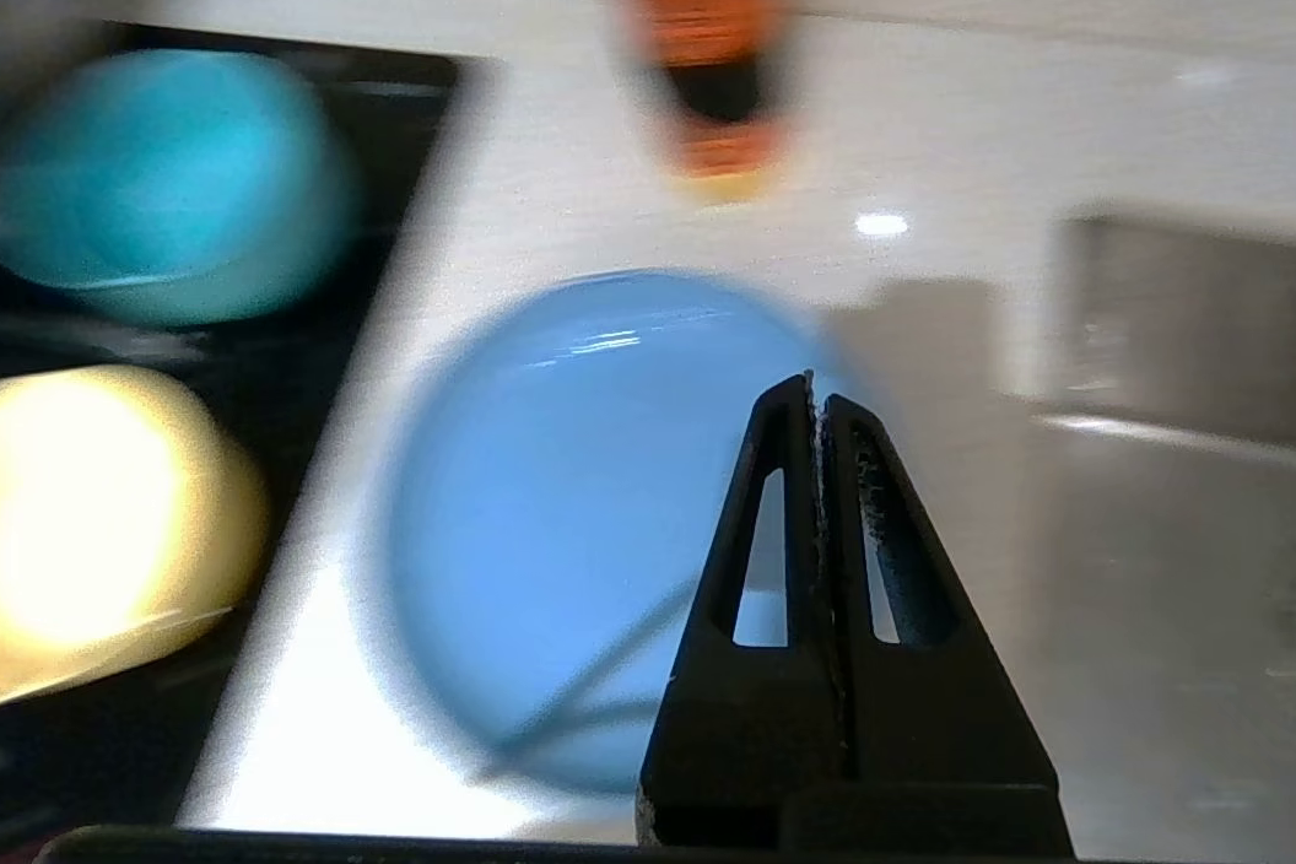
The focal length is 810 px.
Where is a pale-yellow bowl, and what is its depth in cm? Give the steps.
Pixel: (68, 532)
Opposite edges: (107, 367), (107, 675)
Span in pixels = 675 - 367 = 308 px
Actual span ≈ 12.3 cm
Depth = focal length × actual span / span in pixels = 810 × 12.3 / 308 = 32.3 cm
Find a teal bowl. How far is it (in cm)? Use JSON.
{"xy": [165, 181], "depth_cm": 37.1}
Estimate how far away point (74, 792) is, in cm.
30.4
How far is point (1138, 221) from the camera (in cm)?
34.9
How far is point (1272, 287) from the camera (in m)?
0.336
